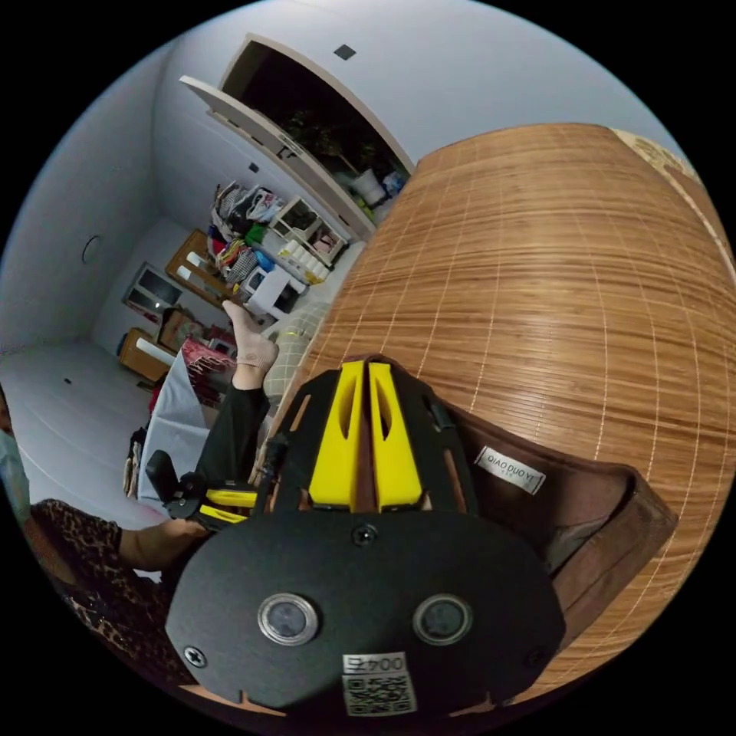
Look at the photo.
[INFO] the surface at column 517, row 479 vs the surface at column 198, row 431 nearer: The surface at column 517, row 479
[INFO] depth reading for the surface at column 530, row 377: 7.2 in
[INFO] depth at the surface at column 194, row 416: 40.4 in
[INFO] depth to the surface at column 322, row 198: 73.2 in
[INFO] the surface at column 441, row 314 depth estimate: 11.3 in
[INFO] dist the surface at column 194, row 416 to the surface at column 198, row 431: 5.0 in
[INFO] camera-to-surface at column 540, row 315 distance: 7.7 in
